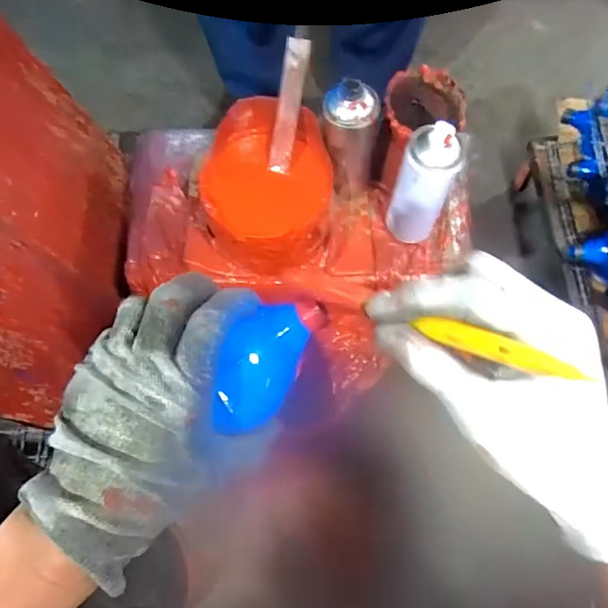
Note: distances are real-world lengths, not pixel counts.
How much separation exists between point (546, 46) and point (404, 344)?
1.220 metres

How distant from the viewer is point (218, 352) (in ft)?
0.891

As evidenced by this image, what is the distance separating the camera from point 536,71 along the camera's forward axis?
1139 mm

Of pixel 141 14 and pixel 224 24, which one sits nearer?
pixel 224 24

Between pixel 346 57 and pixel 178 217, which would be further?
pixel 346 57

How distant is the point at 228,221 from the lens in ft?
1.900

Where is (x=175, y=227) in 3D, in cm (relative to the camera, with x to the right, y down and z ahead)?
(-17.2, -10.2, 66.6)

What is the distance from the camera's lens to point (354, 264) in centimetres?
66.3

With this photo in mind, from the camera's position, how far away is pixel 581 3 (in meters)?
1.195

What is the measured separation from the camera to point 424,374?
23.5 cm

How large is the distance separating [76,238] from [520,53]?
41.38 inches

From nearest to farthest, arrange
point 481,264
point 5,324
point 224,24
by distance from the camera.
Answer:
1. point 481,264
2. point 5,324
3. point 224,24

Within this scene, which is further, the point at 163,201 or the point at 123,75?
the point at 123,75

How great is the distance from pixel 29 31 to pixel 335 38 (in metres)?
0.689

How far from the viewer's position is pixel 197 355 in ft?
0.869

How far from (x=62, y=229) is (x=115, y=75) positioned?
0.653 meters

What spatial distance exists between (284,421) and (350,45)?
2.191 feet

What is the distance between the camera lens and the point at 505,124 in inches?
41.27

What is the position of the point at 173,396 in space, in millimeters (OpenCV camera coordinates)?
(-67, 47, 257)

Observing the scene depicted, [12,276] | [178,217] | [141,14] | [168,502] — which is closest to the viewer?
[168,502]

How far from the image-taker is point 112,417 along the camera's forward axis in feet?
0.847

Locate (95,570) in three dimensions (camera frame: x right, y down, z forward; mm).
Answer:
(-102, 130, 243)

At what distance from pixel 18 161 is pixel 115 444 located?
50.2cm
